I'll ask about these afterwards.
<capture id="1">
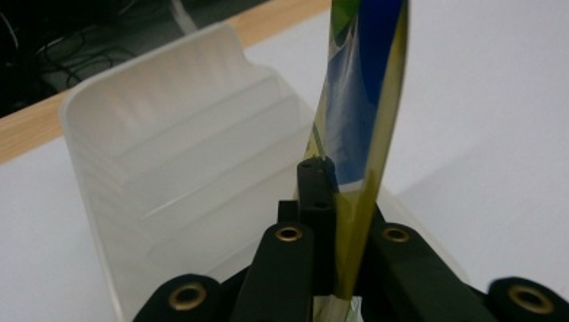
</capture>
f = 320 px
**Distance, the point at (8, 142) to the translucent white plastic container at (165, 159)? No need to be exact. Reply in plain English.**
26 cm

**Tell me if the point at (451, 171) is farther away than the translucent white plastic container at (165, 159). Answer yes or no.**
yes

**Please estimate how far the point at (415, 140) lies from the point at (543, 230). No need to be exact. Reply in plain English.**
~11 cm

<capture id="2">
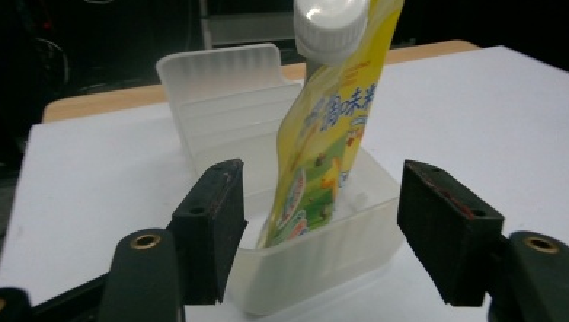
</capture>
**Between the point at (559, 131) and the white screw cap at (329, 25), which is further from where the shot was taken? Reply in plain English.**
The point at (559, 131).

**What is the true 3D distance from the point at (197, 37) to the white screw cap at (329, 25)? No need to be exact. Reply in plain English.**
roughly 182 cm

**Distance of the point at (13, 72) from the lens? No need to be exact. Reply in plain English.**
Close to 127 cm.

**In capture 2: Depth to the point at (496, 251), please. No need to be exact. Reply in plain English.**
Approximately 7 cm.

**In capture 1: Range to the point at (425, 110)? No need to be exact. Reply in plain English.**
Somewhere near 28 cm.

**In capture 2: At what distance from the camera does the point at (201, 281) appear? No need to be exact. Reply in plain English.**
I'd say 7 cm.

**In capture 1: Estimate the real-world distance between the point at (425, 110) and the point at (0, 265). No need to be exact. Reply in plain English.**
37 cm

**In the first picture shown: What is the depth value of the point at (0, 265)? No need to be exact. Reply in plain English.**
Looks like 24 cm.

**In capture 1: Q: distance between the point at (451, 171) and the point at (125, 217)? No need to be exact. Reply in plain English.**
Somewhere around 23 cm.

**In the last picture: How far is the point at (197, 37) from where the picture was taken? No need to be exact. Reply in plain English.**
172 cm.

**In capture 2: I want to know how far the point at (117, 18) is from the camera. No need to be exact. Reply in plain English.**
156 cm or so.

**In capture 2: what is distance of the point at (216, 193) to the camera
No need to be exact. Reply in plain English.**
The depth is 8 cm.

